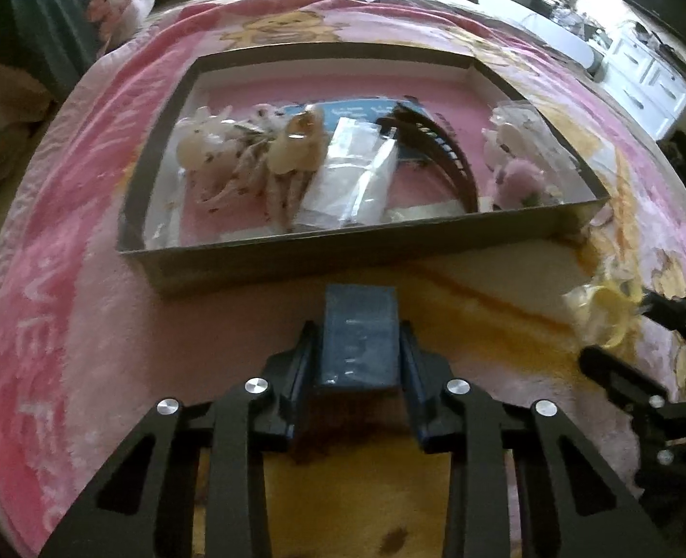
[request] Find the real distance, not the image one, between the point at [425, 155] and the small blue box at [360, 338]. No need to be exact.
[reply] 0.14 metres
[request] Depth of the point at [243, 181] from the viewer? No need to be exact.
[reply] 0.14 metres
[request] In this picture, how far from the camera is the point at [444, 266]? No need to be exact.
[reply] 0.15 metres
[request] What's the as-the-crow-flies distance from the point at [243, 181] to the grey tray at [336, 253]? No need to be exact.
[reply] 0.06 metres
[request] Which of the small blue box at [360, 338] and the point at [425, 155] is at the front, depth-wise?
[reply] the small blue box at [360, 338]
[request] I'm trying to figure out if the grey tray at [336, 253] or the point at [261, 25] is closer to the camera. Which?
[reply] the grey tray at [336, 253]
